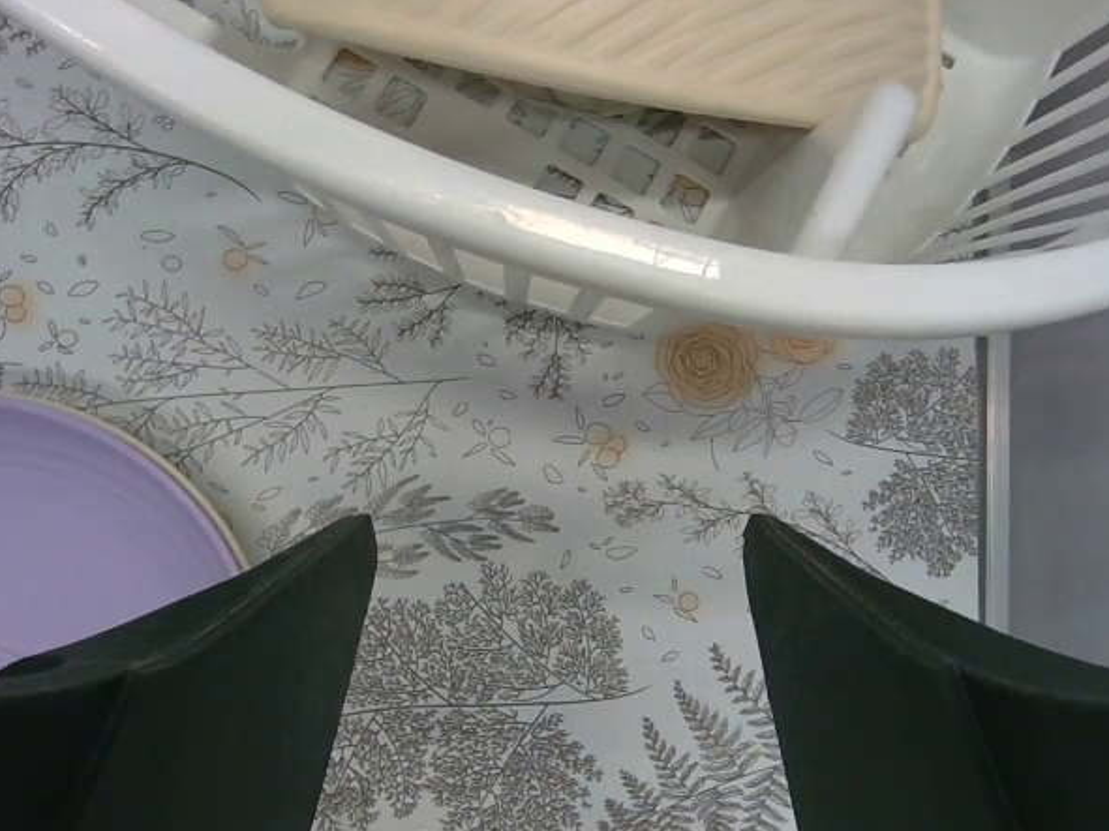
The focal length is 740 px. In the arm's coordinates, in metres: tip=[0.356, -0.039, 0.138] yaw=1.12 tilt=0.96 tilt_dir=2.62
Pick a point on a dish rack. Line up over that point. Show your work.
Dish rack: at (443, 190)
Going straight down, the gripper lands at: (526, 516)
Offset right in the image ≈ -0.021 m
Offset up in the image ≈ 0.054 m
Image right, in the arm's axes = (cos(yaw), sin(yaw)) = (cos(1.12), sin(1.12)) = (0.436, 0.900)
Image up, in the arm's axes = (-sin(yaw), cos(yaw)) = (-0.900, 0.436)
Move = offset right × image right + offset up × image up = -0.021 × (0.436, 0.900) + 0.054 × (-0.900, 0.436) = (-0.058, 0.005) m
Target = tip + move = (0.356, -0.039) + (-0.058, 0.005) = (0.298, -0.034) m
Distance to move = √((-0.058)² + 0.005²) = 0.058 m
Lined up before moving (within 0.02 m)? 0.058 ≥ 0.02, so no
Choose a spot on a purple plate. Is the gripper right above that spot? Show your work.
Purple plate: at (85, 533)
Going straight down, the gripper lands at: (526, 516)
Offset right in the image ≈ -0.148 m
Offset up in the image ≈ -0.006 m
Image right, in the arm's axes = (cos(yaw), sin(yaw)) = (cos(1.12), sin(1.12)) = (0.436, 0.900)
Image up, in the arm's axes = (-sin(yaw), cos(yaw)) = (-0.900, 0.436)
Move = offset right × image right + offset up × image up = -0.148 × (0.436, 0.900) + (-0.006) × (-0.900, 0.436) = (-0.059, -0.136) m
Target = tip + move = (0.356, -0.039) + (-0.059, -0.136) = (0.297, -0.175) m
Distance to move = √((-0.059)² + (-0.136)²) = 0.148 m
Lined up (within 0.02 m)? 0.148 ≥ 0.02, so no
